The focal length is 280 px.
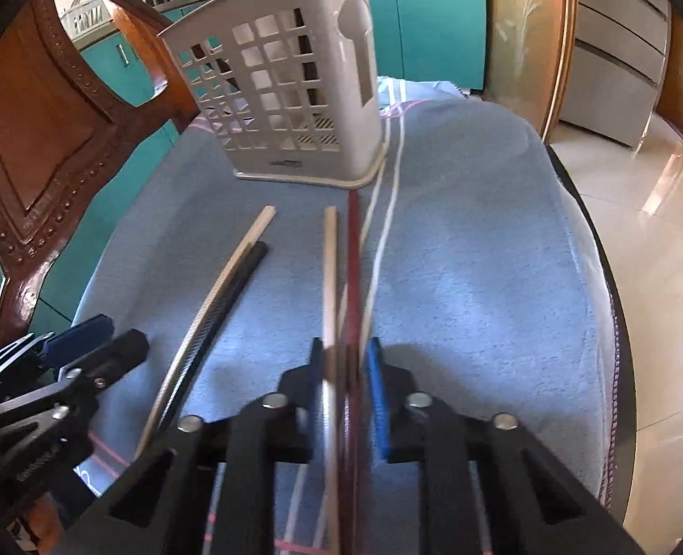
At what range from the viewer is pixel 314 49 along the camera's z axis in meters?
0.11

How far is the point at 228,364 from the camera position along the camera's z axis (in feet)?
0.46

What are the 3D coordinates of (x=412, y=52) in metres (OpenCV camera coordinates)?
(0.349, -1.129, 1.055)

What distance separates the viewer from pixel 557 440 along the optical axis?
81mm

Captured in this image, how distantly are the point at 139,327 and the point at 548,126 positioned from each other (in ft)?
3.32

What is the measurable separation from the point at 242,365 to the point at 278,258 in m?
0.07

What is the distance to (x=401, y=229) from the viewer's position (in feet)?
0.55

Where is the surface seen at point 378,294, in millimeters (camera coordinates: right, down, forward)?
(19, 9, 148)

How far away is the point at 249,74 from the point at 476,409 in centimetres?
22.2

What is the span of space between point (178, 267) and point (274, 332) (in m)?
0.10

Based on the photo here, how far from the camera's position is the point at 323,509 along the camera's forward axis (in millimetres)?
93

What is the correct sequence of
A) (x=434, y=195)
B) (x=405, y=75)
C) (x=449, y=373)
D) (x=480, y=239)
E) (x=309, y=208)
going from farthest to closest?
(x=405, y=75), (x=309, y=208), (x=434, y=195), (x=480, y=239), (x=449, y=373)

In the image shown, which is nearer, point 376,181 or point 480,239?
point 480,239

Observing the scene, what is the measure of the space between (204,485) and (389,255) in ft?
0.46

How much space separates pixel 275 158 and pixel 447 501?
0.23 m

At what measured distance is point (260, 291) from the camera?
16.2 cm

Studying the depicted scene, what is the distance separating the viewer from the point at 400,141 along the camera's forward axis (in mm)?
212

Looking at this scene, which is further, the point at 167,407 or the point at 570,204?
the point at 570,204

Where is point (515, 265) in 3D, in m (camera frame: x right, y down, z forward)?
(0.096, -0.007, 0.135)

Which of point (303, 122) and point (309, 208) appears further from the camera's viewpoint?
point (309, 208)

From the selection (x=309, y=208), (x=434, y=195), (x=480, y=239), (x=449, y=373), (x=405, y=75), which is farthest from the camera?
(x=405, y=75)

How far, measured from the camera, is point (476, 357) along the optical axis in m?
0.12

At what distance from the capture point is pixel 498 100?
976 mm
